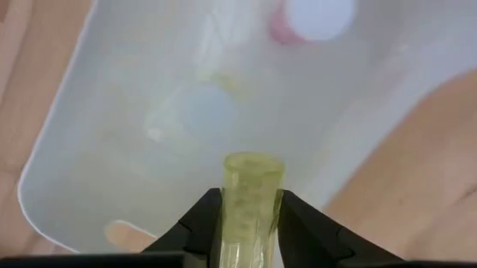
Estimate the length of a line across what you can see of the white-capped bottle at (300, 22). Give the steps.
Real size ≈ 4.7 cm
Opposite edges: (271, 22), (349, 22)
Size in pixels = 349 - 271 = 78 px
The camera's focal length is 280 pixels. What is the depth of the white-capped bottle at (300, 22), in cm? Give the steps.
Depth = focal length * real size / size in pixels = 280 * 4.7 / 78 = 16.9 cm
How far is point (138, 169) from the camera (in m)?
0.199
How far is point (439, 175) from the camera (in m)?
0.197
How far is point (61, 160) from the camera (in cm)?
19.7
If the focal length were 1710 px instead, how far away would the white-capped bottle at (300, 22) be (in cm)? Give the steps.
Depth = focal length * real size / size in pixels = 1710 * 4.7 / 78 = 103.0 cm
